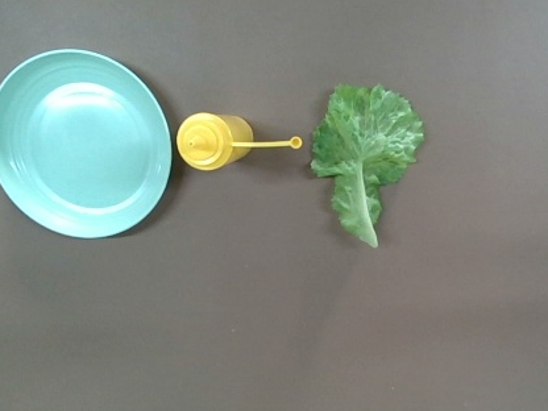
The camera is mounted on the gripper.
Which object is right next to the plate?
The yellow squeeze bottle is right next to the plate.
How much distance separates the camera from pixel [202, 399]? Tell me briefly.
Estimated at 63.5cm.
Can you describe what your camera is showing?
I see a light turquoise plate, a yellow squeeze bottle and a green leaf laid out on a plain brownish-grey surface.
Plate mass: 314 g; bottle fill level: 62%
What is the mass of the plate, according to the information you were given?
The plate's mass is 314 g.
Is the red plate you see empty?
The plate is empty, but it is light turquoise rather than red.
